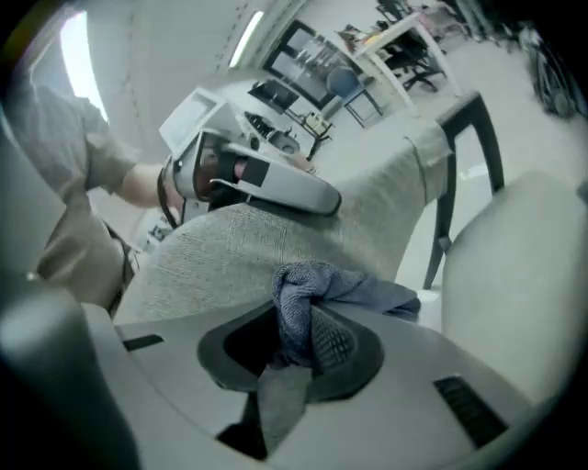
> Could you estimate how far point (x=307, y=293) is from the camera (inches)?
2.9 in.
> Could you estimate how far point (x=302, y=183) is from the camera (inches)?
4.1 in.
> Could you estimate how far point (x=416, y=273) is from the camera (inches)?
20.3 in.
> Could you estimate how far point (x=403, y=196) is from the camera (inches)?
5.9 in.
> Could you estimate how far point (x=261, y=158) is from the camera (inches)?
3.9 in.
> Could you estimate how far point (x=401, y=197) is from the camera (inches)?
5.9 in.
